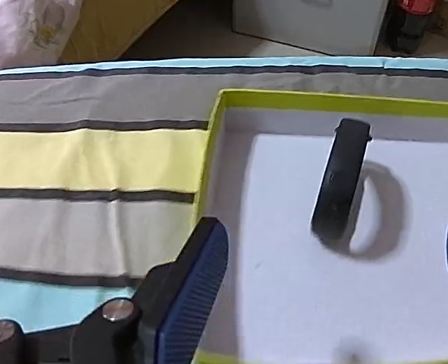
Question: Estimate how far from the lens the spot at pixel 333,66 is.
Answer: 296mm

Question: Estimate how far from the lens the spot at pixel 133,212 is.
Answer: 236mm

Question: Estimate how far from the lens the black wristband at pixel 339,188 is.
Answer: 181mm

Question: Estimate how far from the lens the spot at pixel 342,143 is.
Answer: 189mm

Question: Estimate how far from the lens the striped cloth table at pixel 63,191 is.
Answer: 244mm

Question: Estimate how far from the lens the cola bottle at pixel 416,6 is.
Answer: 916mm

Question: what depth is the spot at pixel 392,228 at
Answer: 221mm

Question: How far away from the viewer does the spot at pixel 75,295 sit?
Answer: 209mm

